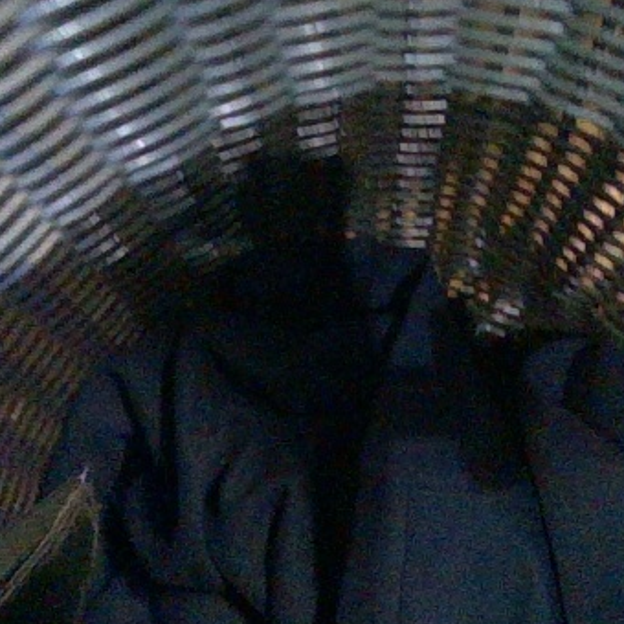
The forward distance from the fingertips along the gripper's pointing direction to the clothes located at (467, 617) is 9 centimetres.
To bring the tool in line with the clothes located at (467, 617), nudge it right.
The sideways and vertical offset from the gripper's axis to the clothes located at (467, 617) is 4 centimetres to the right and 14 centimetres down.
